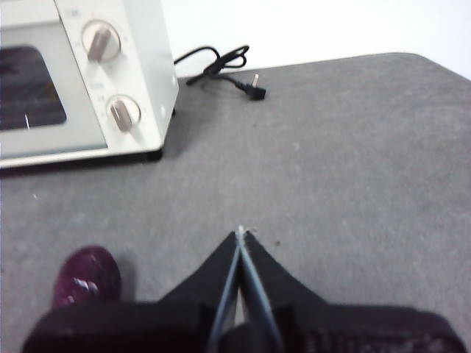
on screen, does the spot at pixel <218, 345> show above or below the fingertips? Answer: below
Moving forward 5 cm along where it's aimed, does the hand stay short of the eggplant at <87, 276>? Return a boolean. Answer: true
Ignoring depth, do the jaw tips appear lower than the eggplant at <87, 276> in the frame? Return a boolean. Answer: false
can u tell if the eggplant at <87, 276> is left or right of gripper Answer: left
